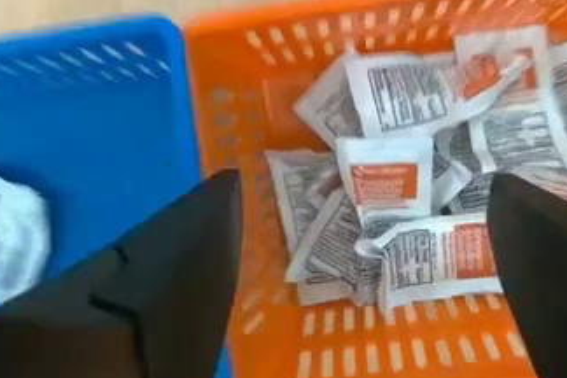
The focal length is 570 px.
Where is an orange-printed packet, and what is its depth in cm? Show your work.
Location: (434, 249)
Edge pixels: (420, 220), (434, 298)
Apparent span = √((434 - 420)² + (298 - 220)²) = 79 px
Physical span ≈ 2.9 cm
Distance from the camera = focal length · physical span / apparent span = 570 · 2.9 / 79 = 20.9 cm
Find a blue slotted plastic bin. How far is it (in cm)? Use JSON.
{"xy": [56, 105], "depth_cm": 21.5}
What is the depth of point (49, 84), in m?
0.199
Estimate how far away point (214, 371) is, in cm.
8.0
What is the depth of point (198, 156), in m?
0.155
